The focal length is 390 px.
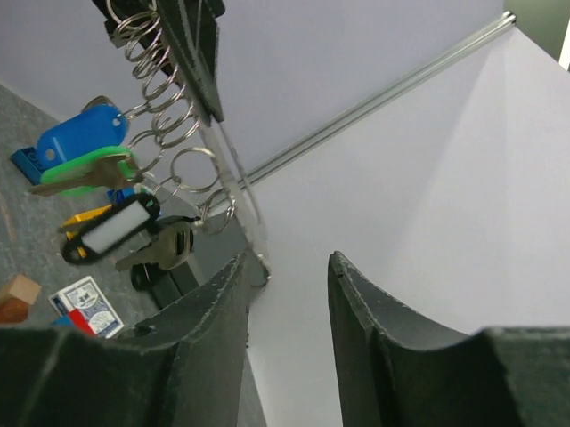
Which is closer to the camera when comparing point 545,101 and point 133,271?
point 133,271

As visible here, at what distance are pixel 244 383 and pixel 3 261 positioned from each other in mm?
515

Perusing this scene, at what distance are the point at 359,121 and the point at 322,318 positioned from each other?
1.705 ft

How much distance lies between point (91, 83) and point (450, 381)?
2.813 ft

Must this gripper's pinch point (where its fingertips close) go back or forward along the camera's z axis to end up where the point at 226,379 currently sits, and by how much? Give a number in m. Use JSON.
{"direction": "back", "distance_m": 0.057}

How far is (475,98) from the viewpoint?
906 millimetres

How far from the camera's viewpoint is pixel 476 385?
36 mm

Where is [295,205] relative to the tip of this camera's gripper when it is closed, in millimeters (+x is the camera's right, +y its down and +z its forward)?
(26, -37, 867)

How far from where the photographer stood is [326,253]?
0.928 metres

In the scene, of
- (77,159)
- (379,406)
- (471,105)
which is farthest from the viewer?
(471,105)

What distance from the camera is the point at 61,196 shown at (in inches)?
24.43

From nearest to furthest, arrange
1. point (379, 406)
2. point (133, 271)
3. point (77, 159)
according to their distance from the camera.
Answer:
point (379, 406) < point (77, 159) < point (133, 271)

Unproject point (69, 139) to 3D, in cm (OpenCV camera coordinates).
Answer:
(-10.3, -3.6, 18.5)

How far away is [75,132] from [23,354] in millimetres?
178

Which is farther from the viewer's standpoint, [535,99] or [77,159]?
[535,99]

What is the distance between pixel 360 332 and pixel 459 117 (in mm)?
956

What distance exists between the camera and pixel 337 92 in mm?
965

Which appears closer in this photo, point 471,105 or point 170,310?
point 170,310

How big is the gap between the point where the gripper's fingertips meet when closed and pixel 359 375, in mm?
75

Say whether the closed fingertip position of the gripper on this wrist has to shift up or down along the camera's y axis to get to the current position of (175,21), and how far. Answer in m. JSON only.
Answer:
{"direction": "up", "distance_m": 0.117}

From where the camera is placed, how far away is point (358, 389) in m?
0.078

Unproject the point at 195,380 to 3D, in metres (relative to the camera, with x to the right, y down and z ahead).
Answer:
(-0.015, 0.028, 0.064)

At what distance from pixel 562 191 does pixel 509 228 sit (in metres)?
0.124

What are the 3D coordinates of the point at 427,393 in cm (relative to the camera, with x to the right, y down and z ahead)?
(1.8, 2.3, 4.8)

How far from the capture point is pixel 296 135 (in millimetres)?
1035

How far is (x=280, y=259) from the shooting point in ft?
3.205

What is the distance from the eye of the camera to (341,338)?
103 millimetres
